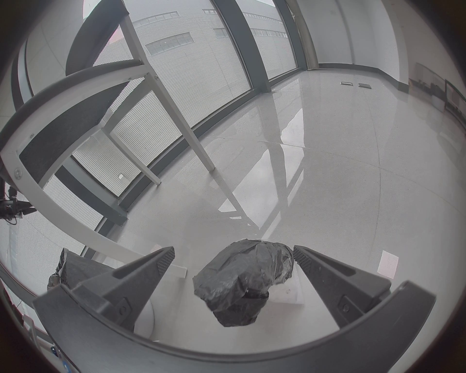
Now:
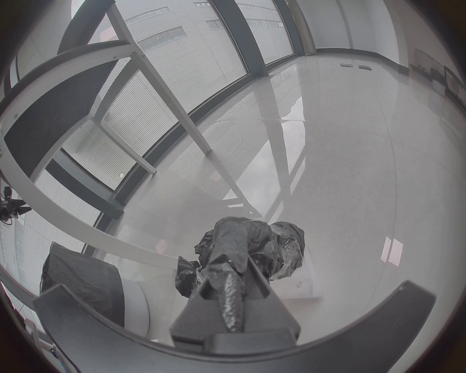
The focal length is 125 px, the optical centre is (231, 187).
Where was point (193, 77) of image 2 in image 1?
[199, 91]
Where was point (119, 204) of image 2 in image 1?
[122, 211]
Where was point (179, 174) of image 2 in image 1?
[184, 188]
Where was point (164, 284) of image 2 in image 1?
[169, 290]
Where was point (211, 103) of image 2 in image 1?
[215, 118]
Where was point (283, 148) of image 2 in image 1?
[280, 173]
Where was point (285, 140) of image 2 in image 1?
[282, 165]
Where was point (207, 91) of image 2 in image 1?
[212, 105]
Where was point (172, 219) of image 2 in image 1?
[178, 231]
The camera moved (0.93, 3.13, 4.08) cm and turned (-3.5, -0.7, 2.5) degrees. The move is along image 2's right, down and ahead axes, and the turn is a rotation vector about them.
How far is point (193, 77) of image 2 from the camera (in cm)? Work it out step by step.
Match in image 1: (199, 91)
Lens distortion: too large to triangulate
Depth ≈ 66.3 cm
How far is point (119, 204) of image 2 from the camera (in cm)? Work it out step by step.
Match in image 1: (122, 211)
Lens distortion: too large to triangulate
Depth ≈ 51.2 cm
